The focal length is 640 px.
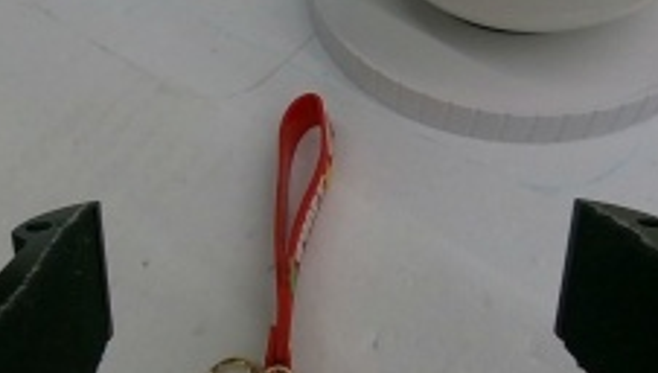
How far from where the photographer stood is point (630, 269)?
91 mm

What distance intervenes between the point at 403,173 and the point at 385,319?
5.7cm

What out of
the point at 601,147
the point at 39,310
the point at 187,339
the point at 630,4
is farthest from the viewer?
the point at 601,147

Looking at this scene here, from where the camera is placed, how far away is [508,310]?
0.203 meters

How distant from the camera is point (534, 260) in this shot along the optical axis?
0.213 meters

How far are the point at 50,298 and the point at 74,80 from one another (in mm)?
204

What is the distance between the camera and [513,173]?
23.3 centimetres

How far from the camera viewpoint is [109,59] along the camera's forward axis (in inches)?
10.46

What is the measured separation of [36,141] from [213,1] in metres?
0.101

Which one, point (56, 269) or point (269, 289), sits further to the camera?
point (269, 289)

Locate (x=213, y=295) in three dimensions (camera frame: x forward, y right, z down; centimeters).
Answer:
(20.5, -3.8, 3.6)

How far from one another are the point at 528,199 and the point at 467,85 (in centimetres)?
4.7

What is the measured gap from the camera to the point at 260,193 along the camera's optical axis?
22.7 cm

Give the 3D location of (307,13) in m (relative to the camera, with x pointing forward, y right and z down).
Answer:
(0.280, -0.010, -0.075)

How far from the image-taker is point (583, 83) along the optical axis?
0.239m

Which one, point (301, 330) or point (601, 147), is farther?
point (601, 147)

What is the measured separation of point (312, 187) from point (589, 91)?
0.106 metres

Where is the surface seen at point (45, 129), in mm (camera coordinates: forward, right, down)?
(244, -114, -23)

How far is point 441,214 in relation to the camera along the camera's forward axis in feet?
0.732

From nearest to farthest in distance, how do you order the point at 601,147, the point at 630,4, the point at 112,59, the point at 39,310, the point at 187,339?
1. the point at 39,310
2. the point at 187,339
3. the point at 630,4
4. the point at 601,147
5. the point at 112,59

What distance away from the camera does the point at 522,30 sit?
230 millimetres

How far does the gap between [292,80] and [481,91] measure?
0.073m

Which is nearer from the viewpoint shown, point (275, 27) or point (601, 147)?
point (601, 147)
